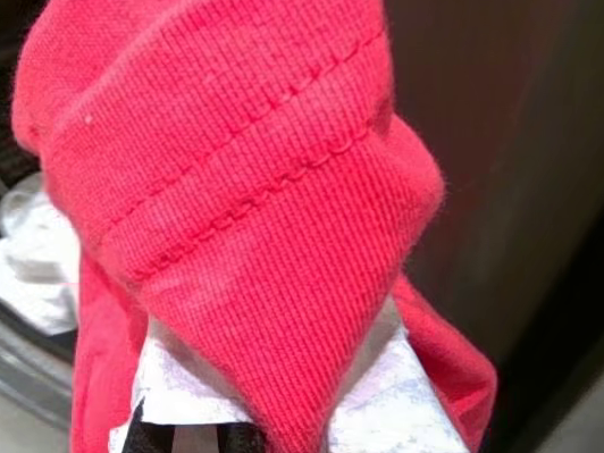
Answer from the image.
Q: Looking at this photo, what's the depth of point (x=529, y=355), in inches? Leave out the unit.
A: 15
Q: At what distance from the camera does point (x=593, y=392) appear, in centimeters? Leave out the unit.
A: 32
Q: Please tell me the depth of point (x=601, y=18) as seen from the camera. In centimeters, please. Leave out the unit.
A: 24
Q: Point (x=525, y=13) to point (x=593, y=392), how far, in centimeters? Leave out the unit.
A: 17
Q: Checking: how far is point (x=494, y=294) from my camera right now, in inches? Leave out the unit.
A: 14
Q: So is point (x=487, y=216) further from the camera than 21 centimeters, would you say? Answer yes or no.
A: yes
